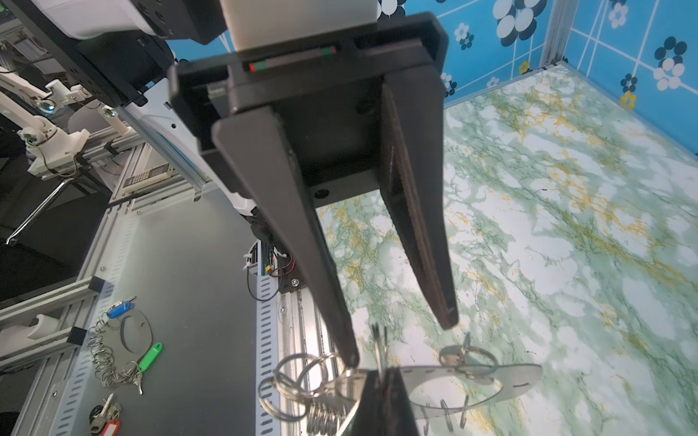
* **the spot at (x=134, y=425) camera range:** 51.0 cm.
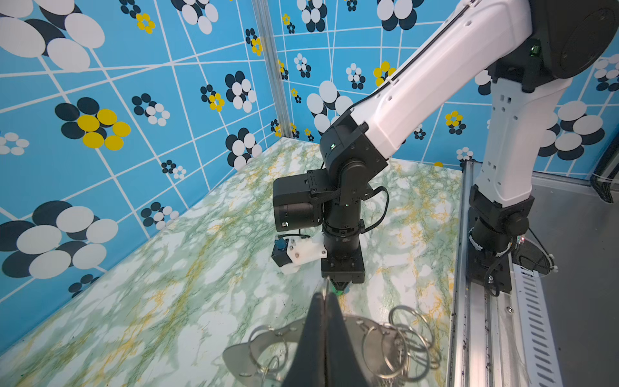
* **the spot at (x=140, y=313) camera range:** 43.0 cm.
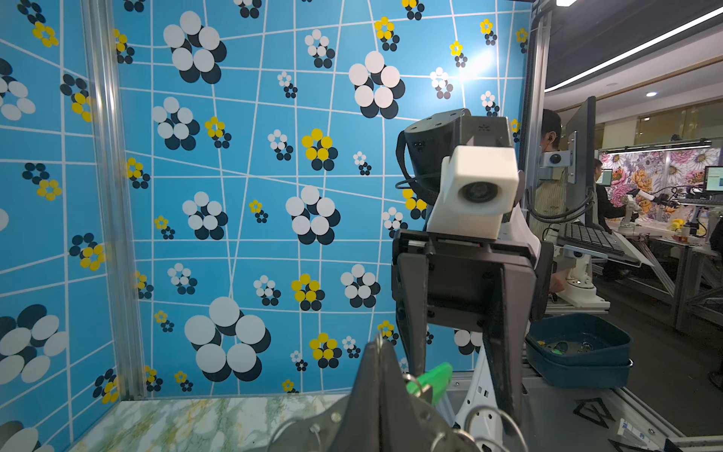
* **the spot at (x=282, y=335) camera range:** 67.5 cm.
